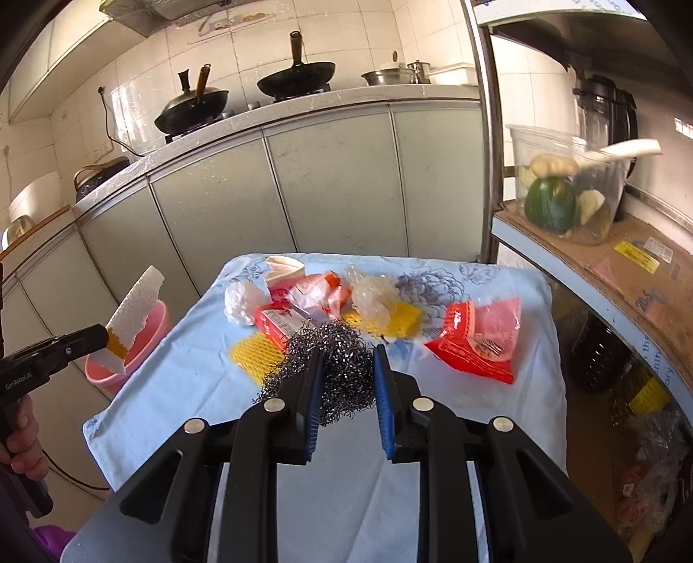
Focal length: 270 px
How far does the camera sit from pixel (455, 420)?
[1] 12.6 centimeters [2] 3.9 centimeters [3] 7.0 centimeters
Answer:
3
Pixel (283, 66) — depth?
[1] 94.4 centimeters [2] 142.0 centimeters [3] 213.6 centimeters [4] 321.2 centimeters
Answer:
1
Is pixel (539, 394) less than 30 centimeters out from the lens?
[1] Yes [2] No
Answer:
1
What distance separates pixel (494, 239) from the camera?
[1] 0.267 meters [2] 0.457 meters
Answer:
2
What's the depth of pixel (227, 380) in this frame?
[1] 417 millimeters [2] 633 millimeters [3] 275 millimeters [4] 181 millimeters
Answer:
3
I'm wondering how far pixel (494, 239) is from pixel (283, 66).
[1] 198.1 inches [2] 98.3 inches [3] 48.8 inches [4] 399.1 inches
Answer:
3
